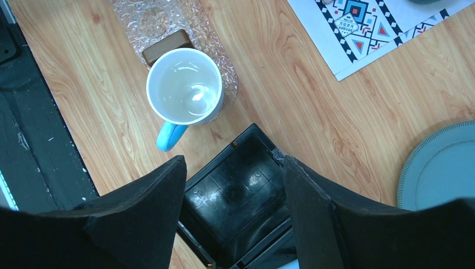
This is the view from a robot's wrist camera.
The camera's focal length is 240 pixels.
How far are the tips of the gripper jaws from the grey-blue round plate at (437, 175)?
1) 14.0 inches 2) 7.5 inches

1

